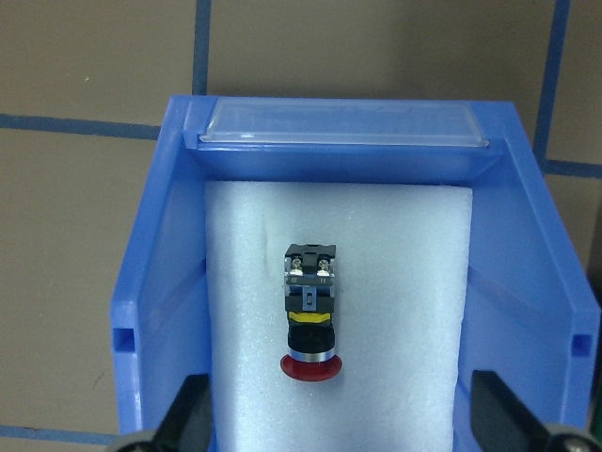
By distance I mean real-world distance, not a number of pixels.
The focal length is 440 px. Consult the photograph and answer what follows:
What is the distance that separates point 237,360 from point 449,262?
0.508 feet

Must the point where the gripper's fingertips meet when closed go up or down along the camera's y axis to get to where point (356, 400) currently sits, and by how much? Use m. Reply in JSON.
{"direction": "down", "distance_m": 0.061}

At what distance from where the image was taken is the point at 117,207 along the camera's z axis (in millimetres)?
309

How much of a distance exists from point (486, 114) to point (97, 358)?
317 mm

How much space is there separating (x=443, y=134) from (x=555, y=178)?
121 mm

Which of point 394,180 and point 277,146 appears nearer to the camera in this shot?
point 277,146

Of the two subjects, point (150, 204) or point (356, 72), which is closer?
point (150, 204)

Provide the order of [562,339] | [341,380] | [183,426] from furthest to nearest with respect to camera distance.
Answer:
1. [341,380]
2. [562,339]
3. [183,426]

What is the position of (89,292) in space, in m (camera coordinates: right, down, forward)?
(-0.157, 0.047, 0.320)

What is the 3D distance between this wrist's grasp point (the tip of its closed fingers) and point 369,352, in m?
0.14

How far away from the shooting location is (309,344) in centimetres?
26.0

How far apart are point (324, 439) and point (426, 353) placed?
93 mm

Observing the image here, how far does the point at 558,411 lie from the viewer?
18.8 cm

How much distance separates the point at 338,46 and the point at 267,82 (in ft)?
0.17

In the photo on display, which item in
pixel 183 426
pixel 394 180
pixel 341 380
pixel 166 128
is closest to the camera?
pixel 183 426

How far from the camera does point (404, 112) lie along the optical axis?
25.0 cm

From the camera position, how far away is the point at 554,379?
190 mm

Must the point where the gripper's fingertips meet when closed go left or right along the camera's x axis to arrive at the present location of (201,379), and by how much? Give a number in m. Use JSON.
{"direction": "left", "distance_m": 0.045}

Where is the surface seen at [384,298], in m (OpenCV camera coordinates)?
(0.053, 0.046, 0.288)

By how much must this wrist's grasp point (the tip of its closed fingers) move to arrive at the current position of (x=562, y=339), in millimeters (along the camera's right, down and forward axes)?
(98, -10, 25)

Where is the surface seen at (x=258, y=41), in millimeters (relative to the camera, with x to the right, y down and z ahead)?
(-30, -124, 291)

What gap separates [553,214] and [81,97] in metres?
0.30

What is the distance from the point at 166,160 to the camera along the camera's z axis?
0.22 m

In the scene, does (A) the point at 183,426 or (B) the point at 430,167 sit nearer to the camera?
(A) the point at 183,426

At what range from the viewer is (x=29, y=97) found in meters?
0.30

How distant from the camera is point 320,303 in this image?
253 millimetres

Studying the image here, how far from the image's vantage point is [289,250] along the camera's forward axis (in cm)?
26.5
